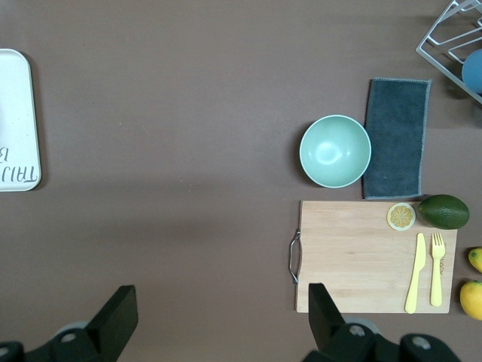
> From which side should air be blown at the grey cloth at x=395, y=122 to move it toward the photo's middle, right or left?
Right
> Moving sideways at a steady speed, the grey cloth at x=395, y=122 would exit the picture slowest by heading which way, left or right?
Left
